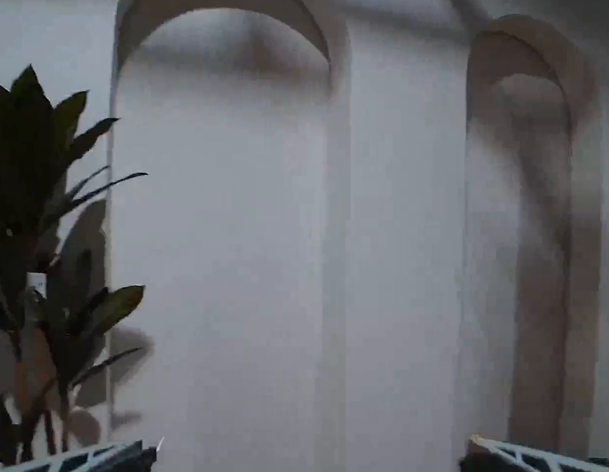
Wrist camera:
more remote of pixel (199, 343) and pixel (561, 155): pixel (561, 155)
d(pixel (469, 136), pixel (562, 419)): 1.45 metres
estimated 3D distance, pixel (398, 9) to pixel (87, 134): 1.24 metres
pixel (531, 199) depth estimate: 2.25 metres
